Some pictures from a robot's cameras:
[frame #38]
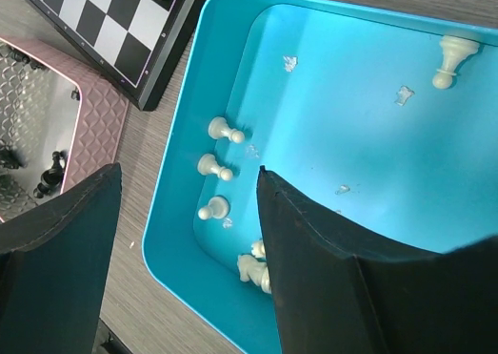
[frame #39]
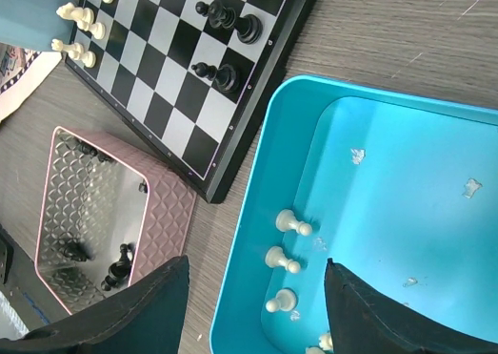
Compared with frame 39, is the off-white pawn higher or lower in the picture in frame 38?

higher

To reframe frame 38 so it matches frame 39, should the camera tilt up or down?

up

